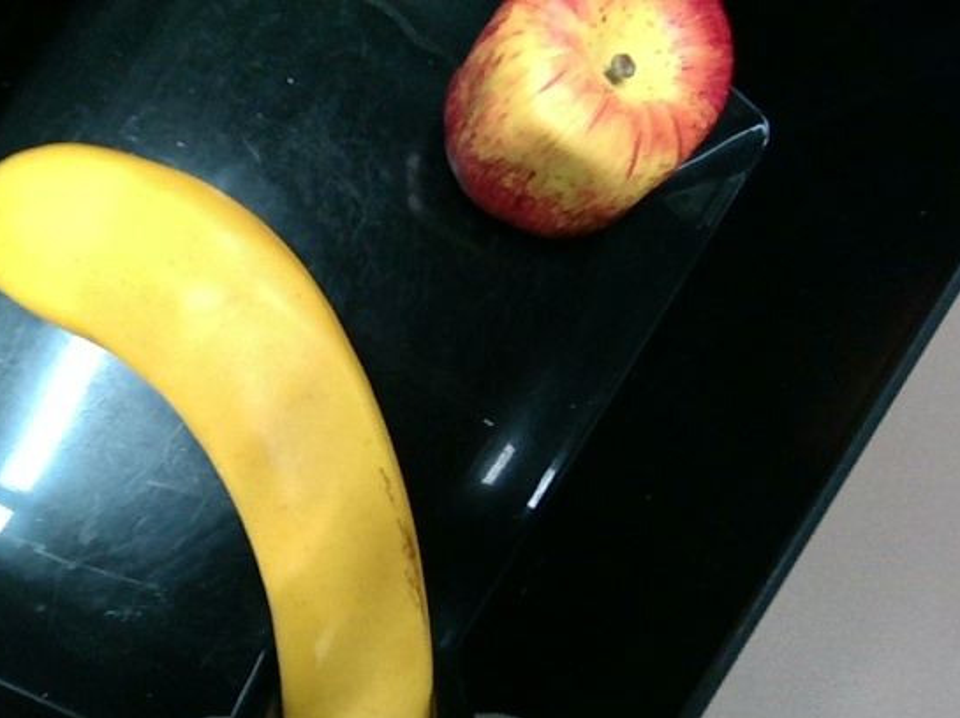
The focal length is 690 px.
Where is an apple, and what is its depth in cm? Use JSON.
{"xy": [592, 109], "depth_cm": 16.6}
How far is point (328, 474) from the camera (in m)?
0.127
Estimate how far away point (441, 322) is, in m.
0.224
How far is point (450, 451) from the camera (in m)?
0.228
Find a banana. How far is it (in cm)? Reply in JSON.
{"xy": [305, 512], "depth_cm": 12.7}
